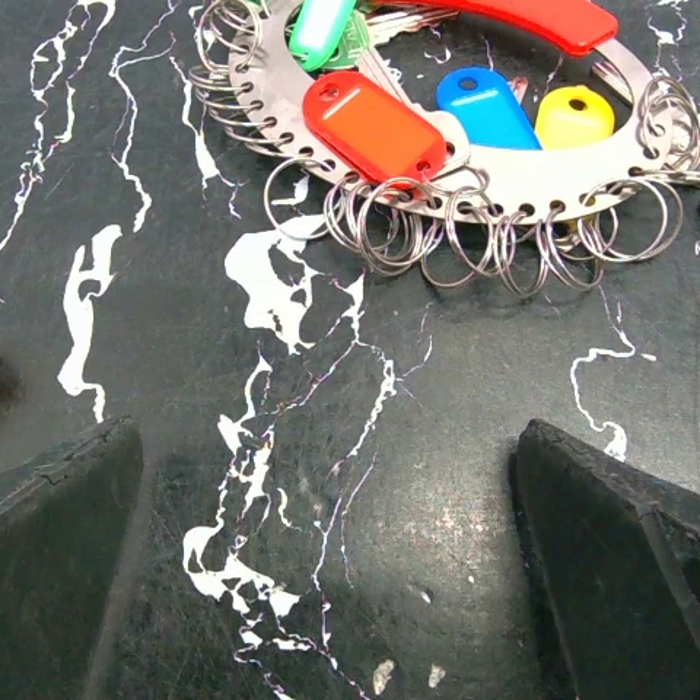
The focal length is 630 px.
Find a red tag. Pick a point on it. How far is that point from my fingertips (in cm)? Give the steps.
Where the fingertips would meet: pixel (328, 431), depth ≈ 14.9 cm
Red tag: pixel (390, 145), depth ≈ 17.2 cm
Ahead = object depth − fingertip depth = 17.2 − 14.9 = 2.3 cm
Right of the fingertips ≈ 1.6 cm
Down from the fingertips ≈ -7.5 cm
Straight-line distance = √(ahead² + right² + down²) = √(2.3² + 1.6² + (-7.5)²) = 8.0 cm
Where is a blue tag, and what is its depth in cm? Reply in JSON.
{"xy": [471, 91], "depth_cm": 18.6}
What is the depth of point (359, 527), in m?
0.15
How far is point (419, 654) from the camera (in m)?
0.14
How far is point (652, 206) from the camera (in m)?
0.18
